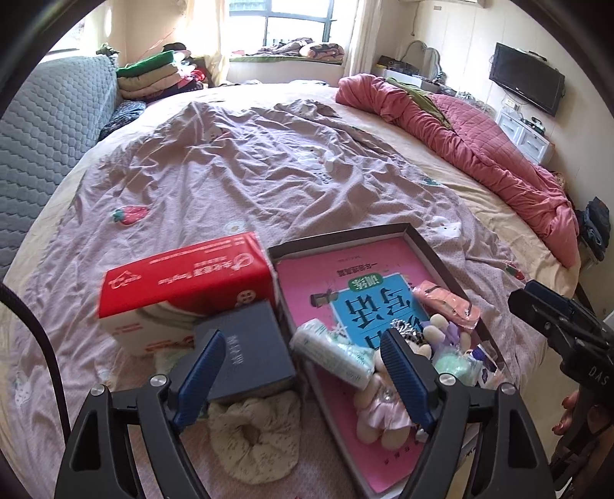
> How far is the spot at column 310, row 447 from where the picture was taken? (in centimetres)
17.6cm
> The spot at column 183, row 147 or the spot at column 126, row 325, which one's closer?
the spot at column 126, row 325
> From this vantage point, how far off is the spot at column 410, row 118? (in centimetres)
74.8cm
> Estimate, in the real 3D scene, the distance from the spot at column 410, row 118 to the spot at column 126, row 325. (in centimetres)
106.5cm
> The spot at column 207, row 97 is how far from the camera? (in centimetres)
96.9cm
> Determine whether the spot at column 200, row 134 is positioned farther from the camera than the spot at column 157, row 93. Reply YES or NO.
NO
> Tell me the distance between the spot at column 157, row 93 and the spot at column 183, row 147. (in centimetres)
130.1cm
